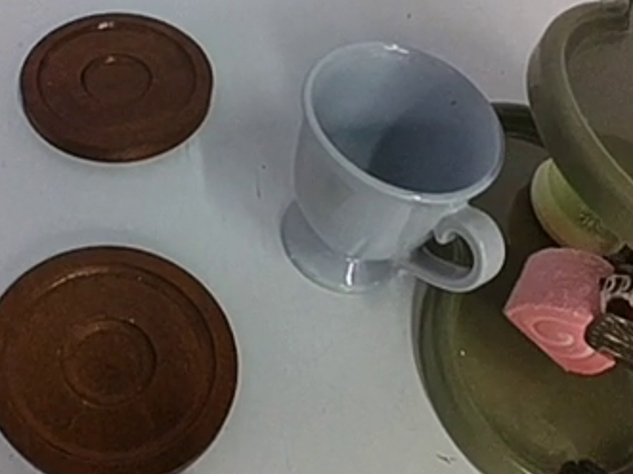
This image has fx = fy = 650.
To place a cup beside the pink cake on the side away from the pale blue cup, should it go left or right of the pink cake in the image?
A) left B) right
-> B
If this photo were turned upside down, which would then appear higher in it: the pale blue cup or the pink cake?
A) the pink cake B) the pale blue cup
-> A
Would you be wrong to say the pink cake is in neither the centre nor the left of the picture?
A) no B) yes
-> A
